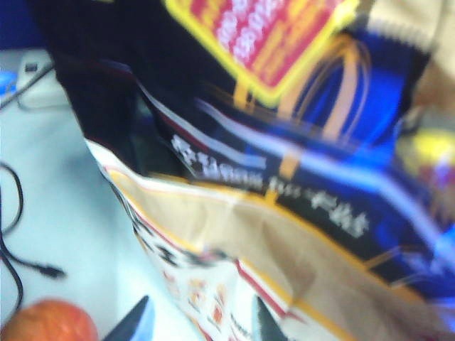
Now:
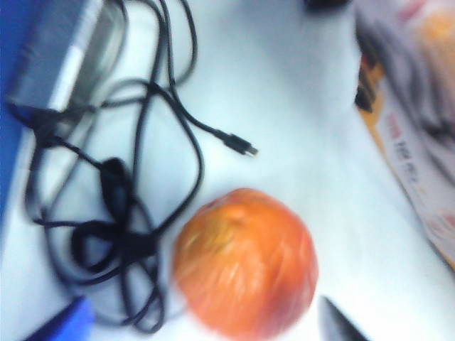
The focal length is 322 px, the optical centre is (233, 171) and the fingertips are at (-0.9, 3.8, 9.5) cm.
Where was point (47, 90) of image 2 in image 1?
out of view
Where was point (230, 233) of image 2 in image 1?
[23, 324]
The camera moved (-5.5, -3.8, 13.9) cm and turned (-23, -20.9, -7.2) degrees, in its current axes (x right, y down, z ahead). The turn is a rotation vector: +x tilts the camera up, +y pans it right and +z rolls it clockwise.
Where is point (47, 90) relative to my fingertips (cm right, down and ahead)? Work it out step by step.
Same point in image 1: out of view, so can't triangulate
Depth ≈ 24.3 cm
Right of the camera = (x − centre x) × depth ÷ focal length = (47 − 233) × 24.3 ÷ 322 = -14.0 cm
Down from the camera = (y − centre y) × depth ÷ focal length = (90 − 171) × 24.3 ÷ 322 = -6.1 cm
Offset = (right, down, depth) − fingertips = (-14.0, -6.1, 24.3) − (-0.9, 3.8, 9.5) = (-13.1, -9.9, 14.8) cm
Would closing now pinch that exact spot? no
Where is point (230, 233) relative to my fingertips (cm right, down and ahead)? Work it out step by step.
Same point in image 1: (23, 324)
Lens distortion: small
Corrected for the turn = (23, 324) rotated by (23, 20.9, 7.2) degrees = (167, 159)
Disparity in y = 159 − 233 = -74 px
Pixels from centre = 159 − 171 = -12 px
Depth = (focal length × move down − pixels from centre × move ahead) ÷ disparity = (322 × (-3.8) − (-12) × 13.9) ÷ (-74) = (-1223.6 − (-166.8)) ÷ (-74) = -1056.8 ÷ (-74) = 14.3 cm
Right of the camera = (x − centre x) × depth ÷ focal length = (230 − 233) × 14.3 ÷ 322 = -0.1 cm
Down from the camera = (y − centre y) × depth ÷ focal length = (233 − 171) × 14.3 ÷ 322 = 2.8 cm
Offset = (right, down, depth) − fingertips = (-0.1, 2.8, 14.3) − (-0.9, 3.8, 9.5) = (0.8, -1.0, 4.8) cm
Would closing now pinch that exact spot? no
